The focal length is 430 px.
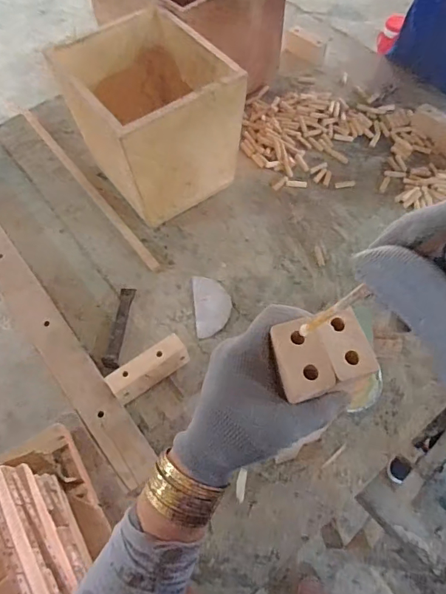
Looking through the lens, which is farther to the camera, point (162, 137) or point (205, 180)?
point (205, 180)

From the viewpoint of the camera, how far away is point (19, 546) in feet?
2.724

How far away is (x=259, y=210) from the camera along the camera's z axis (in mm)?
828

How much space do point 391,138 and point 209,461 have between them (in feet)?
2.751

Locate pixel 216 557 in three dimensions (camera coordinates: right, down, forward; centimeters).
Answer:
(-0.9, 33.6, 55.3)

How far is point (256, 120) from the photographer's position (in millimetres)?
930

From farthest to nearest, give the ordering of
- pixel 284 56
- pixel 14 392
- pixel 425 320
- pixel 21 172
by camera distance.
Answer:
pixel 14 392
pixel 284 56
pixel 21 172
pixel 425 320

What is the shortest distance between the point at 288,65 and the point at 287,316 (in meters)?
0.997

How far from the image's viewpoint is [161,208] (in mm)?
792

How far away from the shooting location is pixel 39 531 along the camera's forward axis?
3.110ft

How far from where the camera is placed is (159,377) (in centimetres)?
63.0

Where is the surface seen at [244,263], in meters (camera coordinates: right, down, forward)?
(0.038, -0.058, 0.760)

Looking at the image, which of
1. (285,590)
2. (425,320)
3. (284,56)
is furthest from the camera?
(285,590)

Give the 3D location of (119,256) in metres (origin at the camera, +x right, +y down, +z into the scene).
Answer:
(-0.185, -0.072, 0.774)

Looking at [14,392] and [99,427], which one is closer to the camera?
[99,427]

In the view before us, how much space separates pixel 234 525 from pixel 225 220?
51.1cm

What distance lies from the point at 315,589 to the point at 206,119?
1237 millimetres

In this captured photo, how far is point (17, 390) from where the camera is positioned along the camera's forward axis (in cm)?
154.7

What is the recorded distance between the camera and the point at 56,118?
38.31 inches

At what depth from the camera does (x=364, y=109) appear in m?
0.956

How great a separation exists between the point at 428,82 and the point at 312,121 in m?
0.326

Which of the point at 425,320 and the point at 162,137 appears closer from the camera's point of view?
the point at 425,320

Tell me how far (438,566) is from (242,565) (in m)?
0.260
